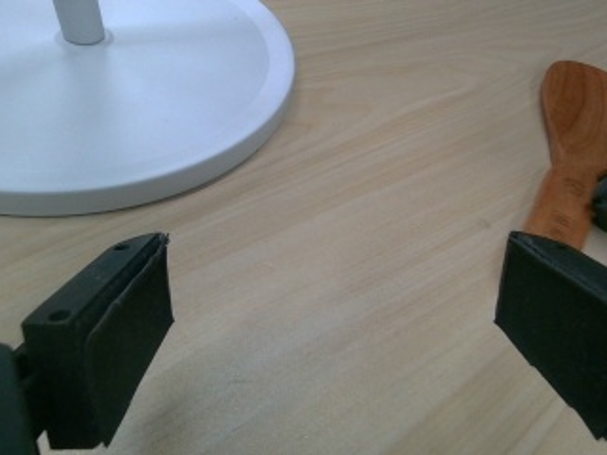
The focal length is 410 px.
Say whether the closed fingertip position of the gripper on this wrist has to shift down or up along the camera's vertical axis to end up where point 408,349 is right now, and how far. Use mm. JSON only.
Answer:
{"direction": "down", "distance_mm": 35}

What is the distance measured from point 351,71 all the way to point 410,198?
0.098m

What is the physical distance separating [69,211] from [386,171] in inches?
5.31

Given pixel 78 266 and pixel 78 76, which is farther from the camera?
pixel 78 76

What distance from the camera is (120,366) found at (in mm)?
70

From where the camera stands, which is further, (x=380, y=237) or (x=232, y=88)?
(x=232, y=88)

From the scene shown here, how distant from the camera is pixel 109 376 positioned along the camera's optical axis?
2.62 inches

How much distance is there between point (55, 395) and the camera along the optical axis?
61mm

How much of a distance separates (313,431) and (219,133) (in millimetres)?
120

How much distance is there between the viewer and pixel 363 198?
0.182 meters

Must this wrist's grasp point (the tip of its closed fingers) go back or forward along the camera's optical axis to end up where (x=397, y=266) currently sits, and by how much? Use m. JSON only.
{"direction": "forward", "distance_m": 0.050}

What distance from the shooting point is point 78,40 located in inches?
7.58

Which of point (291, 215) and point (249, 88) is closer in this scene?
point (291, 215)

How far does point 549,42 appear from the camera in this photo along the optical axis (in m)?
0.320

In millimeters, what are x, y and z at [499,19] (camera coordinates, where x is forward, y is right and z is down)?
(330, 156, -166)

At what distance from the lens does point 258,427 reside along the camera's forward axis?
4.68 inches

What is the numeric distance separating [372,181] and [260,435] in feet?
0.385

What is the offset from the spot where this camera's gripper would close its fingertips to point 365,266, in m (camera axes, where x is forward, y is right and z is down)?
(0.047, 0.017, 0.008)

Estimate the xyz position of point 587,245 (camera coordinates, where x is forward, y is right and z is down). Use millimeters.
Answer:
(191, 130, 8)

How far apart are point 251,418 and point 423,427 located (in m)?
0.053

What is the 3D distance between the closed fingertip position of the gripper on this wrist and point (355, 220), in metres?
0.062

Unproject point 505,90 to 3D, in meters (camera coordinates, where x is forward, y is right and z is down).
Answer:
(0.264, 0.128, -0.088)

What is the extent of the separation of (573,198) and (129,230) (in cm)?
19.9

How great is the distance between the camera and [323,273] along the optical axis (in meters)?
0.155

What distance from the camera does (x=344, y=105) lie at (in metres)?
0.222

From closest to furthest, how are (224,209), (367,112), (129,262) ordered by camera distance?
(129,262)
(224,209)
(367,112)

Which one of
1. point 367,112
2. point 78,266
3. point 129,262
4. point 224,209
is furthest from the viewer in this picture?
point 367,112
